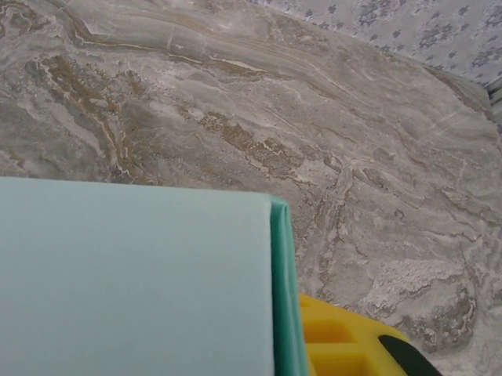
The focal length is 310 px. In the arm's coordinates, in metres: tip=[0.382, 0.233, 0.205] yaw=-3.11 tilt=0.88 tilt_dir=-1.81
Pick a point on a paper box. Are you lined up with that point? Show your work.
Paper box: pixel (133, 282)
Where the gripper would land if it went straight down: (187, 312)
Error right in the image ≈ -0.035 m
Error up in the image ≈ 0.003 m
Image right, in the arm's axes = (cos(yaw), sin(yaw)) = (cos(-3.11), sin(-3.11)) = (-1.000, -0.032)
Image up, in the arm's axes = (-sin(yaw), cos(yaw)) = (0.032, -1.000)
Move = error right × image right + error up × image up = -0.035 × (-1.000, -0.032) + 0.003 × (0.032, -1.000) = (0.035, -0.002) m
Target = tip + move = (0.382, 0.233) + (0.035, -0.002) = (0.417, 0.231) m
Distance to move = √(0.035² + (-0.002)²) = 0.035 m
Lined up (within 0.02 m)? 0.035 ≥ 0.02, so no
